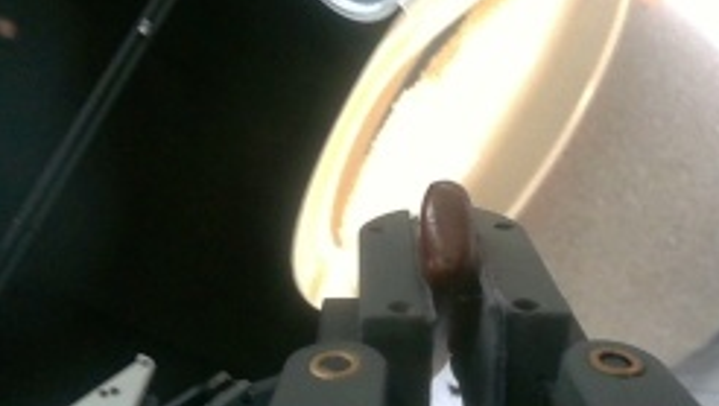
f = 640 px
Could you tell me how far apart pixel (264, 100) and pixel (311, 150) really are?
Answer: 0.15 m
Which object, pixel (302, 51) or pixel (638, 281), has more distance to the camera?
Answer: pixel (302, 51)
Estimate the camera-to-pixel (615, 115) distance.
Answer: 0.20 m
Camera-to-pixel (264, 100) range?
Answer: 1.41 m
